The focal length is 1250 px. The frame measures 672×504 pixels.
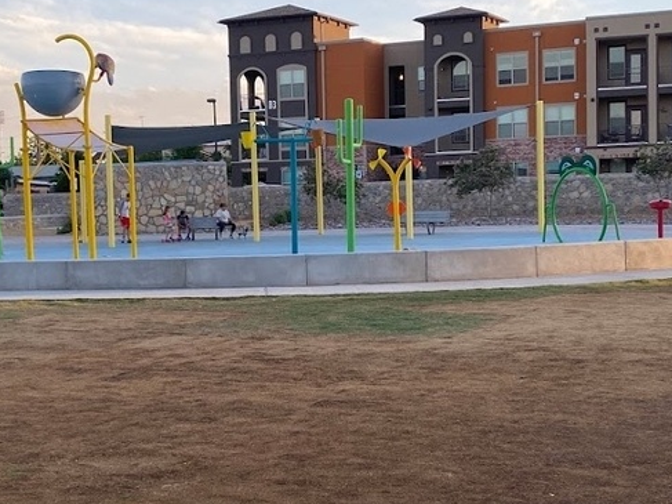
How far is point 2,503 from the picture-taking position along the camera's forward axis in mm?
6714

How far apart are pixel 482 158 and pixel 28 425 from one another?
42027 mm

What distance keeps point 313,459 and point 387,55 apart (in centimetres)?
5718

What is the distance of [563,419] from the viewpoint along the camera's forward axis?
8792 mm

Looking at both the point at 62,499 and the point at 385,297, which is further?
the point at 385,297

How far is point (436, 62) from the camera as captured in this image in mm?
61167

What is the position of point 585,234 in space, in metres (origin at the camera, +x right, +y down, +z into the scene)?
(7.02, -0.50, 35.55)

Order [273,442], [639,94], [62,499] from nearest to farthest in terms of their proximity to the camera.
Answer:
[62,499] < [273,442] < [639,94]

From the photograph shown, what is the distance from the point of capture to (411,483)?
22.9 feet

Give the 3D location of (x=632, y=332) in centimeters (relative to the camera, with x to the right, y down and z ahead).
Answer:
(324, 88, 1378)

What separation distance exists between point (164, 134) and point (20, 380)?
106ft

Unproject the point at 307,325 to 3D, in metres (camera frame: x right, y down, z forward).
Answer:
(-0.35, 0.89, 15.12)

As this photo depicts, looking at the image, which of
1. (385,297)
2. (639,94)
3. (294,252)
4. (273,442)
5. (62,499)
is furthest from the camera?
(639,94)

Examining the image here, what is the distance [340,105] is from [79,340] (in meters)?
48.8

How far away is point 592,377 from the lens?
418 inches

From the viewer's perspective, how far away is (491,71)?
6067cm

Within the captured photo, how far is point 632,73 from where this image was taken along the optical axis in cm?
5904

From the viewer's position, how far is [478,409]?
364 inches

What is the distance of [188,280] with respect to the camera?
67.5 ft

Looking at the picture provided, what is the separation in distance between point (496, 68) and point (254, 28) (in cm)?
1242

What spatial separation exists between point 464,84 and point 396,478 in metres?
55.5

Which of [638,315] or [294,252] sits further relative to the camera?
[294,252]

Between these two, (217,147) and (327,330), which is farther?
(217,147)
